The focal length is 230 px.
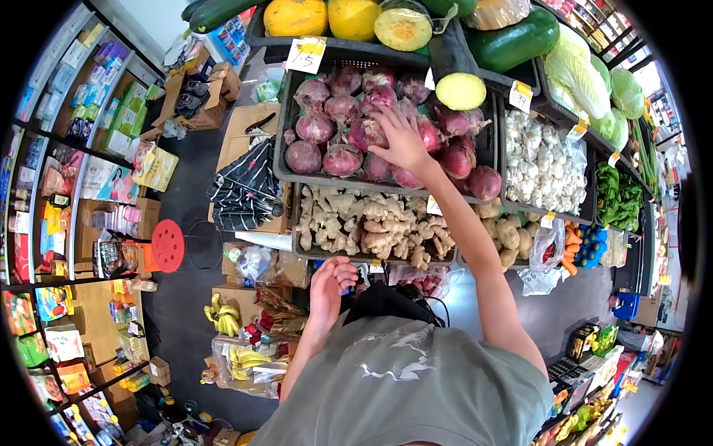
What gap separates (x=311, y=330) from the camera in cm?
39.1

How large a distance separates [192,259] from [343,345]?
167.3 cm

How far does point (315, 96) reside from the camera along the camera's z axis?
50.5cm

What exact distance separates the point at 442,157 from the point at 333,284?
1.312 feet

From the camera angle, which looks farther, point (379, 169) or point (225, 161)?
point (225, 161)

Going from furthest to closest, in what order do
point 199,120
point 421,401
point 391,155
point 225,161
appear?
point 199,120 → point 225,161 → point 391,155 → point 421,401

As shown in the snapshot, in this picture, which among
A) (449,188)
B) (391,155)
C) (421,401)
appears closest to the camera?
(421,401)

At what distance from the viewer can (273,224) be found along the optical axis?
656 millimetres

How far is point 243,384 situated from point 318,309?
1177mm

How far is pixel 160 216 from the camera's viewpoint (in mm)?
1535

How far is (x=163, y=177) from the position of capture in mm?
1462

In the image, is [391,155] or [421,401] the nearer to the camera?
[421,401]

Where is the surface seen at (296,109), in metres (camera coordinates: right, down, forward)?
(-0.134, -0.323, 0.547)

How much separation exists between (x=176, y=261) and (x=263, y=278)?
55.4 cm

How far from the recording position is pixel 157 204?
1404mm

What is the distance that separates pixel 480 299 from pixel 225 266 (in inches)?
49.64

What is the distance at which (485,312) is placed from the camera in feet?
0.946

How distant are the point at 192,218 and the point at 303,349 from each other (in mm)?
1683

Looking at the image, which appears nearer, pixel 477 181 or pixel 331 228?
pixel 477 181

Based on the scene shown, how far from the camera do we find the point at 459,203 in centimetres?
37.4

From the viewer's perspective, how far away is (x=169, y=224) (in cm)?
109.7

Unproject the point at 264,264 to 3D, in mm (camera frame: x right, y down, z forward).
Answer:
(-411, 170, 1088)

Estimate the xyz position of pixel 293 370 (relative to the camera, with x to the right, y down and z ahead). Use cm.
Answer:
(-10.5, 27.7, 38.4)
